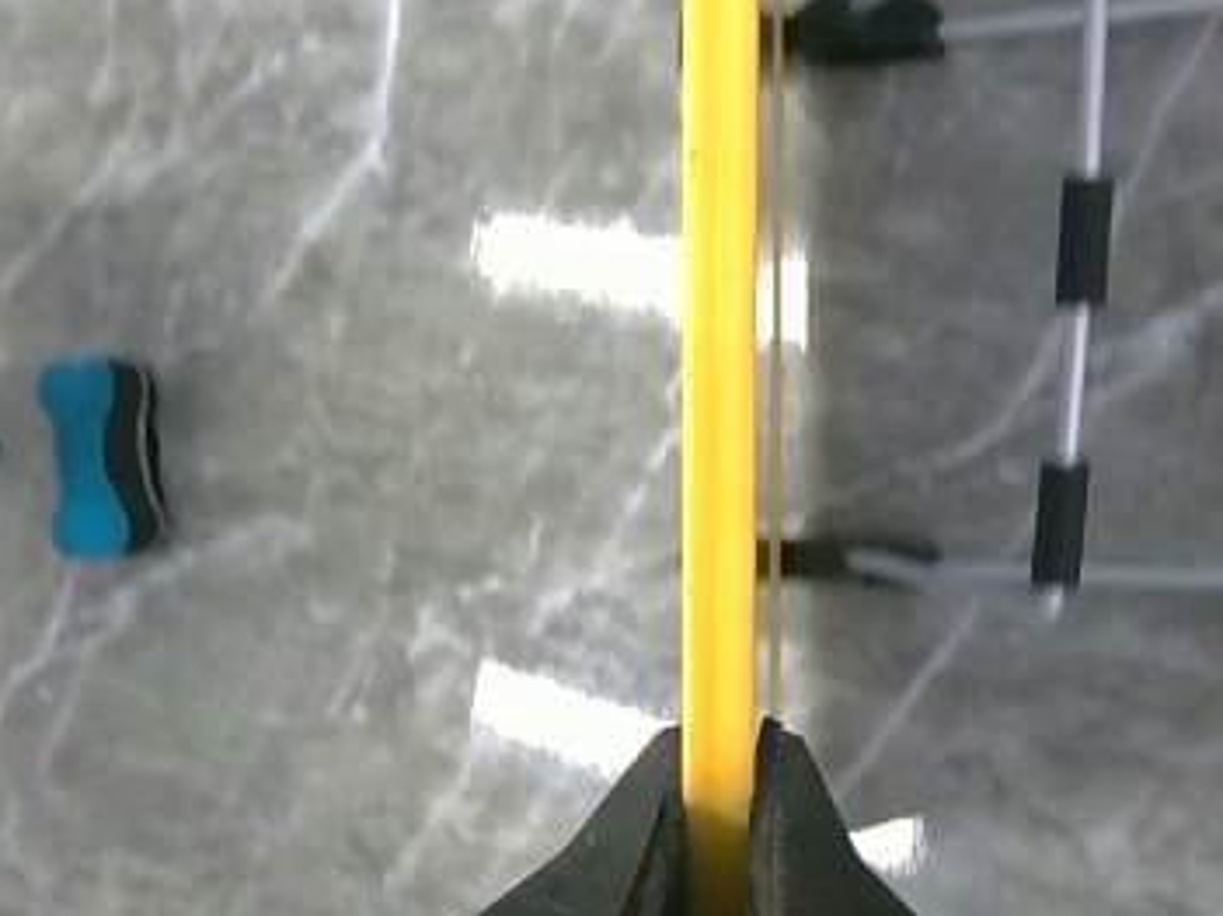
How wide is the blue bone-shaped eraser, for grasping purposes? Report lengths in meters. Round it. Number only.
0.03

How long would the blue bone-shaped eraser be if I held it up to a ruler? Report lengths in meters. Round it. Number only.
0.07

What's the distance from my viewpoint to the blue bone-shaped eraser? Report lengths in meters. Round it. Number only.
0.48

